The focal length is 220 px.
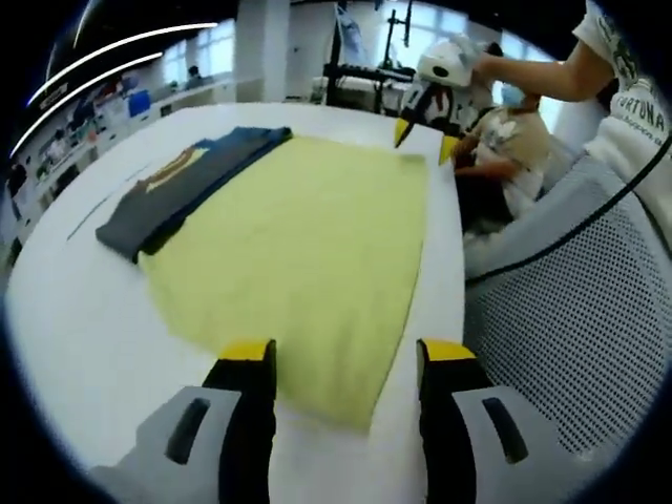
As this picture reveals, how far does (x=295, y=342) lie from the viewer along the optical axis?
0.130 meters

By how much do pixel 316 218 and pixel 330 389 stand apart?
0.150 m

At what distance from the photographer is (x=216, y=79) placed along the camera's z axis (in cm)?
284.7

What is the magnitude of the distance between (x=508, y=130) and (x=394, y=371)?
3.374 ft

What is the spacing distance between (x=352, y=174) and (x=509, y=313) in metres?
0.236

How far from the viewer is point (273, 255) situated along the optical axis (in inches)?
6.93

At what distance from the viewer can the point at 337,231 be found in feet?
0.662

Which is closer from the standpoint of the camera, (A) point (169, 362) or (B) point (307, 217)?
(A) point (169, 362)

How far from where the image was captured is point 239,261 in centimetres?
16.7

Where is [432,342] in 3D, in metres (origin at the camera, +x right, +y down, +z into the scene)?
(0.045, 0.048, 0.101)

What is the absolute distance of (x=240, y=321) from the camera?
0.134 metres

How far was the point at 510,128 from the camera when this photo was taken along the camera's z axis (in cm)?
64.4

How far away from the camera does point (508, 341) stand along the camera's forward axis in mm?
114

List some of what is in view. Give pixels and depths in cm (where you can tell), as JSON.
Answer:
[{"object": "yellow template sheet", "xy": [305, 231], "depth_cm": 19.9}, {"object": "white T-shirt", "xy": [630, 95]}, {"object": "grey mesh chair", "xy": [567, 315]}, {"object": "folded garment", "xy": [172, 189], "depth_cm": 22.6}, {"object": "white table", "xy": [74, 315]}]

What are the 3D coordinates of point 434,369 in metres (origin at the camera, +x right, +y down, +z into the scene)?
(0.037, 0.050, 0.078)

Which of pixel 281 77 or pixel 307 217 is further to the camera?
pixel 281 77

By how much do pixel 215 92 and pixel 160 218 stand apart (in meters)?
2.945

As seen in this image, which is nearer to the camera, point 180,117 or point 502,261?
point 502,261
